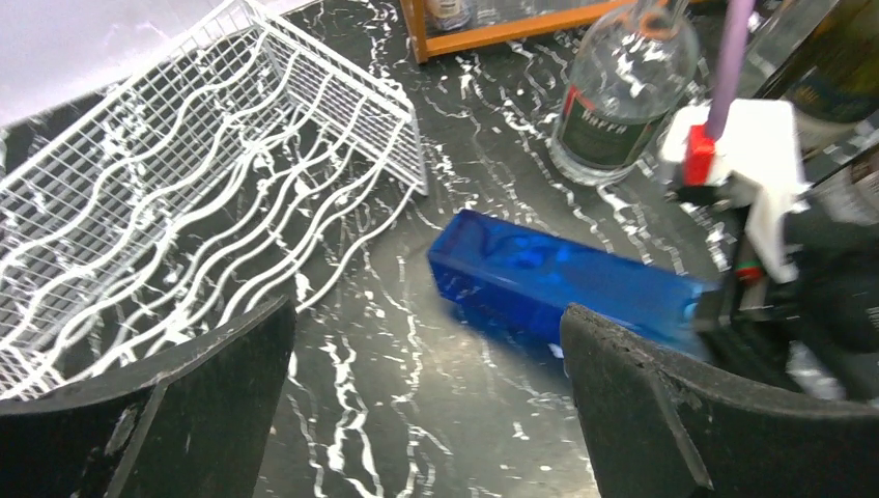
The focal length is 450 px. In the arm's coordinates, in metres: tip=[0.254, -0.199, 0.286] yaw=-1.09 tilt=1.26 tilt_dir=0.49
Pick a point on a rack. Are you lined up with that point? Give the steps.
Rack: pixel (239, 166)
Where the gripper would land if it went straight down: (443, 387)
Offset right in the picture ≈ -0.216 m
Offset up in the picture ≈ 0.229 m
Picture right, in the arm's axes = (cos(yaw), sin(yaw)) = (cos(-1.09), sin(-1.09)) = (0.462, -0.887)
Picture up, in the arm's axes = (-sin(yaw), cos(yaw)) = (0.887, 0.462)
Move = offset right × picture right + offset up × picture up = -0.216 × (0.462, -0.887) + 0.229 × (0.887, 0.462) = (0.103, 0.297) m
Target = tip + move = (0.254, -0.199) + (0.103, 0.297) = (0.357, 0.098) m
Length of the move = √(0.103² + 0.297²) = 0.314 m
Lined up (within 0.02 m)? 0.314 ≥ 0.02, so no
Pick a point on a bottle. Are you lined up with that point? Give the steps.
Bottle: pixel (632, 70)
Where the gripper would land if it went straight down: (443, 387)
Offset right in the picture ≈ 0.151 m
Offset up in the picture ≈ 0.216 m
Picture right, in the arm's axes = (cos(yaw), sin(yaw)) = (cos(-1.09), sin(-1.09)) = (0.462, -0.887)
Picture up, in the arm's axes = (-sin(yaw), cos(yaw)) = (0.887, 0.462)
Move = offset right × picture right + offset up × picture up = 0.151 × (0.462, -0.887) + 0.216 × (0.887, 0.462) = (0.261, -0.034) m
Target = tip + move = (0.254, -0.199) + (0.261, -0.034) = (0.515, -0.233) m
Length of the move = √(0.261² + (-0.034)²) = 0.263 m
Lined up (within 0.02 m)? 0.263 ≥ 0.02, so no
